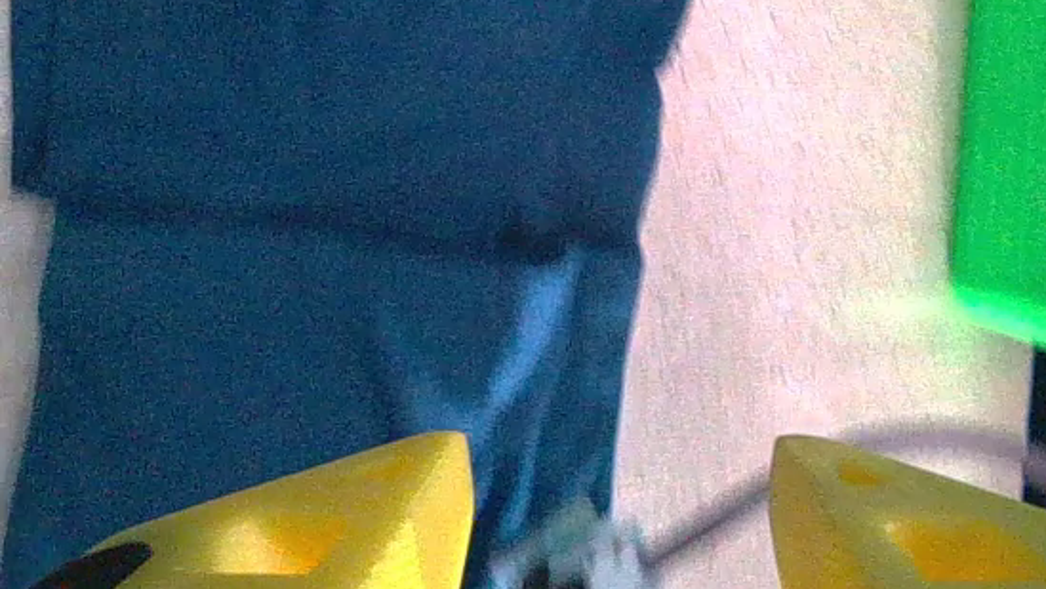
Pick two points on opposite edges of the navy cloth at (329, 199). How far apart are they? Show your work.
Real size ≈ 21.3 cm
Edges: (56, 199), (643, 199)
Size in pixels = 643 − 56 = 587 px
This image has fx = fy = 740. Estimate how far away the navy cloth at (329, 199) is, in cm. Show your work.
Depth = focal length × real size ÷ size in pixels = 740 × 21.3 ÷ 587 = 26.9 cm
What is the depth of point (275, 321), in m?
0.223
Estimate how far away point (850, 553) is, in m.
0.064
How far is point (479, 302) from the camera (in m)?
0.276
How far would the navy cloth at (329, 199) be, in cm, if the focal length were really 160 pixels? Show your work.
Depth = focal length × real size ÷ size in pixels = 160 × 21.3 ÷ 587 = 5.8 cm
